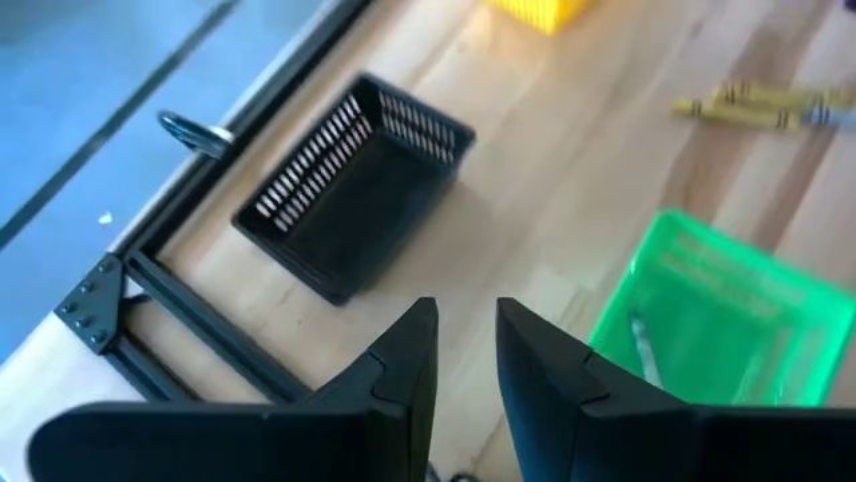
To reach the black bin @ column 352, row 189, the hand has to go left.
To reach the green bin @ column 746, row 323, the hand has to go right.
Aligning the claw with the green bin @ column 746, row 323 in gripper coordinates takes 20.0 cm right and 9.2 cm down.
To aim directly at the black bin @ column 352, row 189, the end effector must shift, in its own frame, down.
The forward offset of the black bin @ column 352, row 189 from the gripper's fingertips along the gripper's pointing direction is 26.0 cm.
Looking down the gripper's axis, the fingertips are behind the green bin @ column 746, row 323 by 15.5 cm.
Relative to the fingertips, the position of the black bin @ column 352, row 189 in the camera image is higher.
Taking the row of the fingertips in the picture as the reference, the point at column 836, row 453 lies below it.
